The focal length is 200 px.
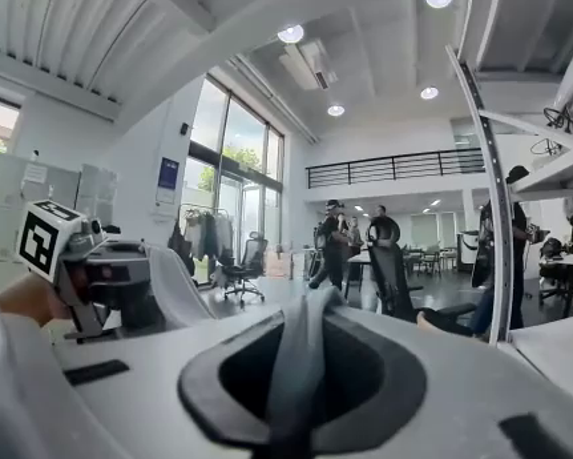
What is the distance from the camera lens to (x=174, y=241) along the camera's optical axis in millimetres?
2879

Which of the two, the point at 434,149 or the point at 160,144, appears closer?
the point at 160,144

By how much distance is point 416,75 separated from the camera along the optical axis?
170.31 inches

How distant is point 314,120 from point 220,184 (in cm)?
477.5

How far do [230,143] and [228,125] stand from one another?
16.48 inches

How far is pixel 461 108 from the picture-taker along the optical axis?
4204 mm

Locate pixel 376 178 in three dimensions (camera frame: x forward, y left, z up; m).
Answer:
(5.820, -2.876, 1.582)

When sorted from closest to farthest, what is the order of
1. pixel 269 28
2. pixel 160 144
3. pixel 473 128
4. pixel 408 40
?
1. pixel 269 28
2. pixel 160 144
3. pixel 408 40
4. pixel 473 128

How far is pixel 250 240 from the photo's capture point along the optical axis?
384.4 cm

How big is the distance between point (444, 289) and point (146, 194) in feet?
17.19

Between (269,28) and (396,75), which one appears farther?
(396,75)

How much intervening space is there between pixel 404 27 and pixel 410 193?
4.63 m

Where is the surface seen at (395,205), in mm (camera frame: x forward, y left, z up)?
(6246, -3751, 770)

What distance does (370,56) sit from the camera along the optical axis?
402.0 centimetres

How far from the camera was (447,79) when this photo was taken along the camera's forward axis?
4.10 meters

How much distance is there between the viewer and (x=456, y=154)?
4.54m

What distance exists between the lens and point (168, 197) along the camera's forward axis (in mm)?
2838

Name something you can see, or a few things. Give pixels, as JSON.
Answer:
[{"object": "cloth", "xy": [298, 369]}]
